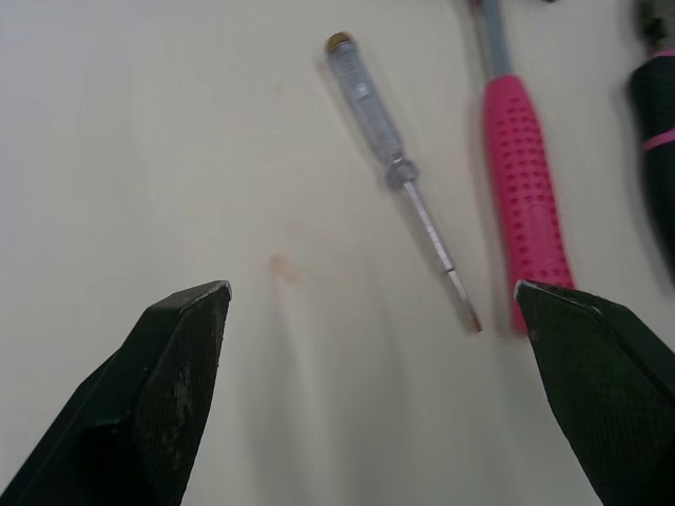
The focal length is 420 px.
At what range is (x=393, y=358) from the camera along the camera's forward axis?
0.15 m

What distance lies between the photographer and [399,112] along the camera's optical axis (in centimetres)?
17.5

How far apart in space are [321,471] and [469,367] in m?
0.06

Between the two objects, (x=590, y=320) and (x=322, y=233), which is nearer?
(x=590, y=320)

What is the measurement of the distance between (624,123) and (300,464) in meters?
0.19

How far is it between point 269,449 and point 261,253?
69 mm

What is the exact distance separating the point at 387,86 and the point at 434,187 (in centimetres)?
5.0

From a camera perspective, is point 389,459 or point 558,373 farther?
point 389,459

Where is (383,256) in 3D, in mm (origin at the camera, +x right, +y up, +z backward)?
(17, 0, -159)

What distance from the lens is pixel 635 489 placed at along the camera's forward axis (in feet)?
0.21

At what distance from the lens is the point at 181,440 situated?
0.230 feet

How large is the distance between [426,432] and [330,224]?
8.2 centimetres

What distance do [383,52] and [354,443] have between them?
0.16 metres

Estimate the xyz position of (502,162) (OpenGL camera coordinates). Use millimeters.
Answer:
(62, 36, -157)

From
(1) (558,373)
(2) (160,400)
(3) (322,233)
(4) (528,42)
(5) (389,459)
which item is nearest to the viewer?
(2) (160,400)

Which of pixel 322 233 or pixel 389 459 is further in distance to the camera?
pixel 322 233

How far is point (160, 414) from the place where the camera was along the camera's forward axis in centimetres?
6.2

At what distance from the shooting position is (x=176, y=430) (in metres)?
0.07

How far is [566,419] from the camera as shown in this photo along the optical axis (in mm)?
80

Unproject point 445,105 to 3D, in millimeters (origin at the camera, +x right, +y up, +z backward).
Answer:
(45, 64, -176)

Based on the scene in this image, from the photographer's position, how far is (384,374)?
14.8cm

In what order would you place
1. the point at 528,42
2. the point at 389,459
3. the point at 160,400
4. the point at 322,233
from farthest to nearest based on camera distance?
the point at 528,42
the point at 322,233
the point at 389,459
the point at 160,400

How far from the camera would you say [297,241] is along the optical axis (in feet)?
0.52
